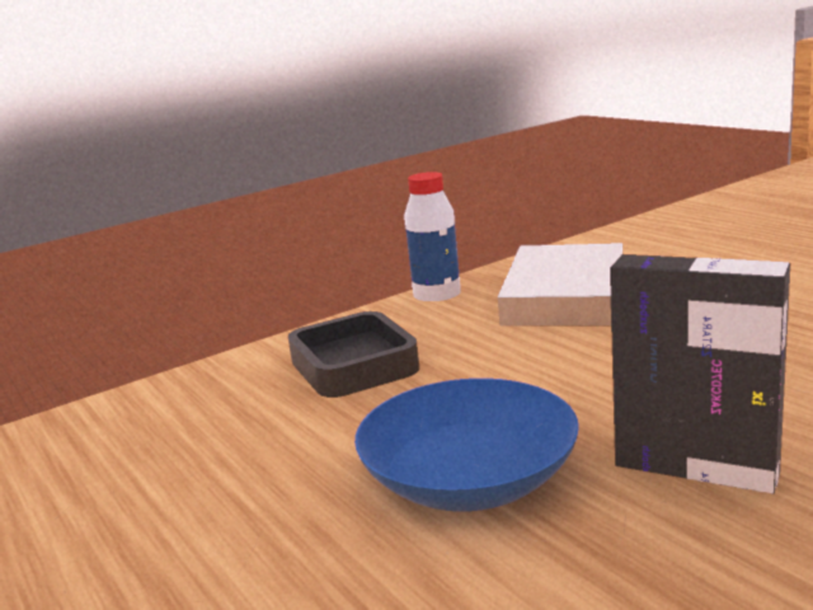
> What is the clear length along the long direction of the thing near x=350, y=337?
0.079 metres
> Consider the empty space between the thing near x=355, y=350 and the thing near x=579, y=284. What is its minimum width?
0.085 metres
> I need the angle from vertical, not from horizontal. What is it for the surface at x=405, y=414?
36 degrees
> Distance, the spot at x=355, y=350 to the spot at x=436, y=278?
0.128 metres
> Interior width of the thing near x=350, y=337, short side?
0.066 metres
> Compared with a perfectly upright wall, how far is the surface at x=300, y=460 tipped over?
90 degrees
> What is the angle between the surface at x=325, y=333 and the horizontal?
90 degrees
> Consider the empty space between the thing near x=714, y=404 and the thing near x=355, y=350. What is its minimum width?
0.178 metres
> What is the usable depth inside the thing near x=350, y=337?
0.016 metres
